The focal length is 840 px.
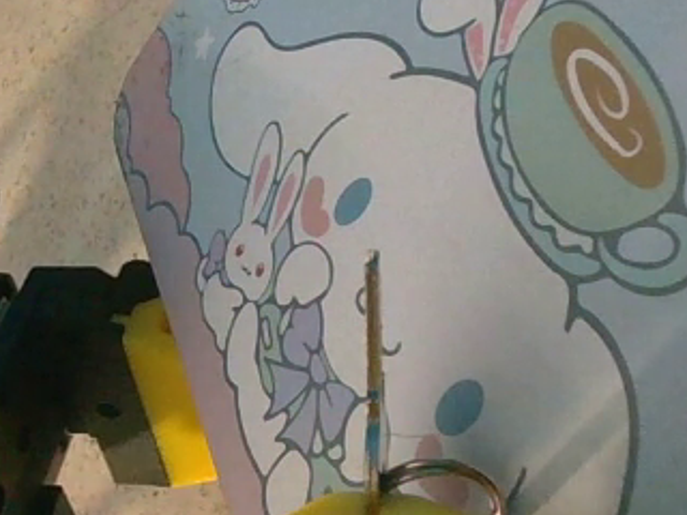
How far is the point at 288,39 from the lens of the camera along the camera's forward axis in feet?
0.453

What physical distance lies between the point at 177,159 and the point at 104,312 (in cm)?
4.9

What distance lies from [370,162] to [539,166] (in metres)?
0.029

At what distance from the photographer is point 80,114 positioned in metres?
0.365

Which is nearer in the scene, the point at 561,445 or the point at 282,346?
the point at 561,445

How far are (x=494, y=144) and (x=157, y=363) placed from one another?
0.372 ft

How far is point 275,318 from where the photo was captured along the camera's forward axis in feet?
0.424

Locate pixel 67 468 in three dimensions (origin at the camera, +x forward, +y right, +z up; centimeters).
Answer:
(32.0, -10.3, -7.9)

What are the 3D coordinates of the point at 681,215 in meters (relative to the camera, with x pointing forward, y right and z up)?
(0.085, 0.034, 0.004)

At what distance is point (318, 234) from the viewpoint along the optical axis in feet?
0.409

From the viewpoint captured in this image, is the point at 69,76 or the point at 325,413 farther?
the point at 69,76

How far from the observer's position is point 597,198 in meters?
0.092

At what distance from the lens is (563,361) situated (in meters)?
0.092

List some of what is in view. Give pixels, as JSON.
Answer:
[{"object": "key", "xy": [376, 359]}]

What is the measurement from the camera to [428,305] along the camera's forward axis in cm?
10.7

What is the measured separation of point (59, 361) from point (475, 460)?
0.417 feet

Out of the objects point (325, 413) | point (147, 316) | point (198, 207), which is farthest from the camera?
point (147, 316)

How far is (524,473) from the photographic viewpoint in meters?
0.093
